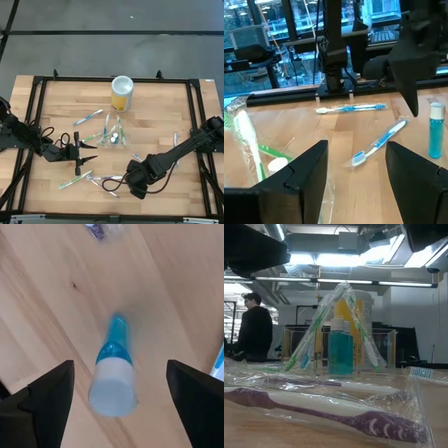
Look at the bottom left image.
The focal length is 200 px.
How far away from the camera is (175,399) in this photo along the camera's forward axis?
0.099 meters

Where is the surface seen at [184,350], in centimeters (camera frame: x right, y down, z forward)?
(6.3, 1.2, 17.8)

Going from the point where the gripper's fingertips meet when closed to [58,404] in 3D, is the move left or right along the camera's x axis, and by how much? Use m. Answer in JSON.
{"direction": "left", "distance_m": 0.027}

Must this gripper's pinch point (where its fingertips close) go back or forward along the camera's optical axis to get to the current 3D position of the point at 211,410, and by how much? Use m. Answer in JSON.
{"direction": "back", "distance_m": 0.038}

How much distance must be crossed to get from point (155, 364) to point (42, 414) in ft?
0.448

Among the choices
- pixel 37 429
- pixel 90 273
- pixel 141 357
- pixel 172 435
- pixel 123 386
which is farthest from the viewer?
pixel 172 435

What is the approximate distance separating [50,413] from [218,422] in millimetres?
57

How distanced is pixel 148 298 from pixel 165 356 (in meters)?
0.054

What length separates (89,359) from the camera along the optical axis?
7.43 inches

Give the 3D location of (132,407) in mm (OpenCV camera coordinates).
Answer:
(10, 33, 94)

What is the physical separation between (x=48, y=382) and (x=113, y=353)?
4.2 centimetres

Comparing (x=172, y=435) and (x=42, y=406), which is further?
(x=172, y=435)

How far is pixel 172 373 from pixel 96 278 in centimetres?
9.8

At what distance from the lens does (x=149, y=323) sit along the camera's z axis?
6.77 inches

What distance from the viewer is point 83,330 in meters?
0.179

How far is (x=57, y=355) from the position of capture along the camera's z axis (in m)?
0.190

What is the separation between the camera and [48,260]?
15.9 centimetres

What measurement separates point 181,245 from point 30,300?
12.9 centimetres

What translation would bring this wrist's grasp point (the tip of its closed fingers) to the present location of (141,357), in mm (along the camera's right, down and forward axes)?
(20, 2, 74)

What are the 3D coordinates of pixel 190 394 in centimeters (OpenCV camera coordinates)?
(3.3, 2.4, 8.5)

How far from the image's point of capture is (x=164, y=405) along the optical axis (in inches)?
7.88

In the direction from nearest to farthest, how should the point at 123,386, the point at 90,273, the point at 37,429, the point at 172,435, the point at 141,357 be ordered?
the point at 37,429 → the point at 123,386 → the point at 90,273 → the point at 141,357 → the point at 172,435

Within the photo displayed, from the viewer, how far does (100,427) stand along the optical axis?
0.218 m

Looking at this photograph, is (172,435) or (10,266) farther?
(172,435)

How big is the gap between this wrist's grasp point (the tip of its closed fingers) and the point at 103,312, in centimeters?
7.4

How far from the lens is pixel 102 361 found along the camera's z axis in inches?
4.16

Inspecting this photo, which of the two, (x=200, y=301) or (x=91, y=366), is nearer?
(x=200, y=301)
